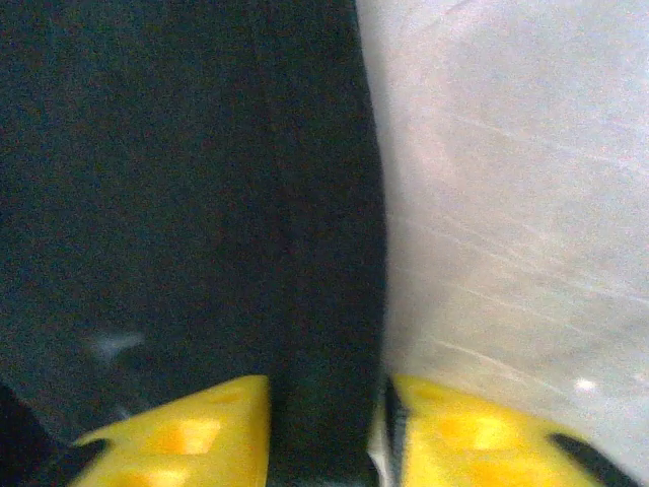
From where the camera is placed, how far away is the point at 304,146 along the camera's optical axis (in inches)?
3.13

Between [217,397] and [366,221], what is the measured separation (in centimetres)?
4.6

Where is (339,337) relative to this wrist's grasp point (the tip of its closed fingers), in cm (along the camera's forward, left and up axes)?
(-0.5, -0.3, 1.5)

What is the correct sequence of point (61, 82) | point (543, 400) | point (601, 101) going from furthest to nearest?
point (61, 82)
point (543, 400)
point (601, 101)

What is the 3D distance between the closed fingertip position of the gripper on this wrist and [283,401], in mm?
11

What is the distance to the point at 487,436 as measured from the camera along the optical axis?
0.224 feet

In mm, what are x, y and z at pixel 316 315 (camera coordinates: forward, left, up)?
(88, 1, -16)

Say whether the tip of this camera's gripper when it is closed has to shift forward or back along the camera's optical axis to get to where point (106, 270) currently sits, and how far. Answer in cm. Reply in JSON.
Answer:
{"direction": "forward", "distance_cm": 2.1}

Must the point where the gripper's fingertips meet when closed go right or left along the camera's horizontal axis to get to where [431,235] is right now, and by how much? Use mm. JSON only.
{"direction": "right", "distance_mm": 21}

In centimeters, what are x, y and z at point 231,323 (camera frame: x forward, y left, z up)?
(9.9, 2.2, -2.0)

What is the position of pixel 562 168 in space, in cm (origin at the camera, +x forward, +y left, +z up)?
(6.6, -4.1, 1.3)

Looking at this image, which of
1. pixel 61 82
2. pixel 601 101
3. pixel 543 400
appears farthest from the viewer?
pixel 61 82

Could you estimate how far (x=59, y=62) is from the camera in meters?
0.10

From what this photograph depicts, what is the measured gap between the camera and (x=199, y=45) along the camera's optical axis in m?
0.08

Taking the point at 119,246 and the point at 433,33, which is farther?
the point at 119,246

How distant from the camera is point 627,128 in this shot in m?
0.06

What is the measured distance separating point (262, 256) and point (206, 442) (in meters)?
0.04

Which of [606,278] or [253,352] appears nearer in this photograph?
[606,278]

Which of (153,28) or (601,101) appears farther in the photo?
(153,28)

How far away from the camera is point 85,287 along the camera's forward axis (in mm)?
120

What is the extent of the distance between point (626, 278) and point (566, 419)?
0.03 m

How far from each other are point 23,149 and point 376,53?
108mm

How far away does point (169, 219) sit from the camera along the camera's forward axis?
0.325ft

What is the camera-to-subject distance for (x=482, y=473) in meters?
0.06

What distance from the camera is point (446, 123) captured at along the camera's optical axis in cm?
7.1

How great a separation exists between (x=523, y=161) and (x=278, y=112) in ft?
0.15

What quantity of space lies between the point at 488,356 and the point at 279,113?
6.6cm
